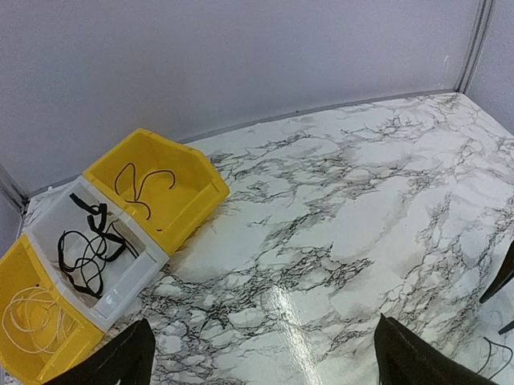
Query: Should the end effector go left or right so it's aligned with the yellow bin at pixel <161, 180>? Reply in plain English.
Result: Left, I think.
Query: how far till the fingertips are even with the white bin at pixel <125, 276>
Reply in plain English.
Result: Roughly 14.5 cm.
Query: The yellow bin at pixel <161, 180> is how far from the camera? Reply in plain English.
Result: Approximately 41.3 cm.
Query: Before grasping the white bin at pixel <125, 276>, does the gripper need to go left?
Result: Yes
